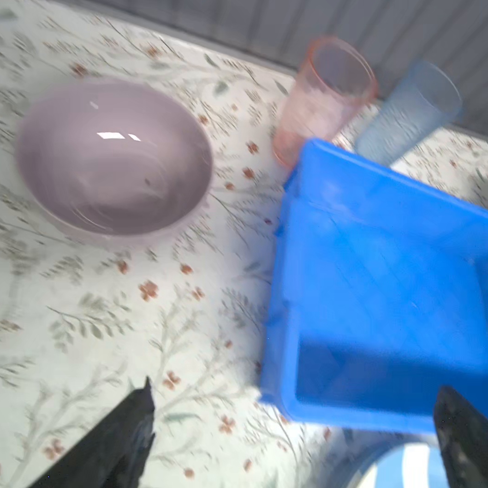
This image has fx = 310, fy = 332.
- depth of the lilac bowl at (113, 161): 33.1 cm
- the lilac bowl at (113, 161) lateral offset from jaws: 18.5 cm left
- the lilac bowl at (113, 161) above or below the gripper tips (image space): above
